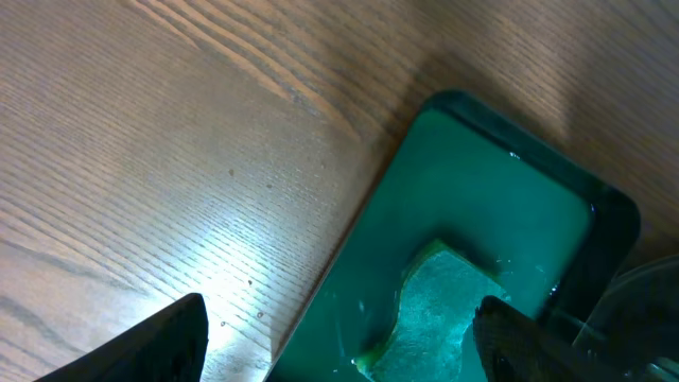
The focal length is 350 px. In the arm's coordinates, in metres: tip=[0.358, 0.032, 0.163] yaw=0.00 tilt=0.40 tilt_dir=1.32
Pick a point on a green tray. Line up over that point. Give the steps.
Green tray: pixel (499, 171)
Spot straight below the gripper: (315, 219)
Error right in the image ≈ 0.145 m
Error up in the image ≈ 0.039 m
Image right, in the arm's axes = (cos(yaw), sin(yaw)) = (cos(0.00), sin(0.00)) = (1.000, 0.000)
Image up, in the arm's axes = (-sin(yaw), cos(yaw)) = (0.000, 1.000)
Move = error right * image right + error up * image up = 0.145 * (1.000, 0.000) + 0.039 * (0.000, 1.000) = (0.145, 0.039) m
New position = tip + move = (0.358, 0.032) + (0.145, 0.039) = (0.503, 0.071) m
Distance to move = sqrt(0.145^2 + 0.039^2) = 0.150 m
Lined up already (within 0.02 m)? 0.150 >= 0.02, so no
